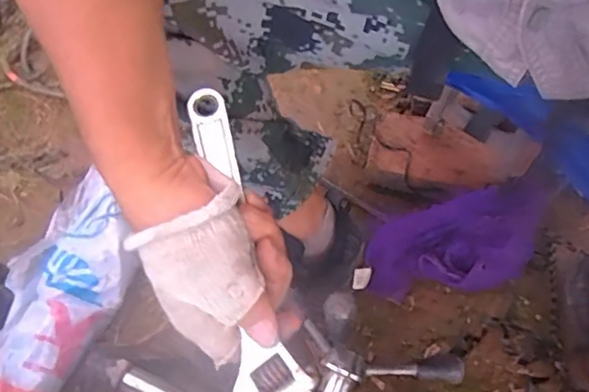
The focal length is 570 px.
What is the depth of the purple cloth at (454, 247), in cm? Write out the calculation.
Opposite edges: (364, 260), (545, 206)
Real span: about 23.5 cm
Span in the image = sqrt((545 - 364)^2 + (260 - 206)^2) = 189 px
Depth = focal length * real span / span in the image = 570 * 23.5 / 189 = 70.9 cm
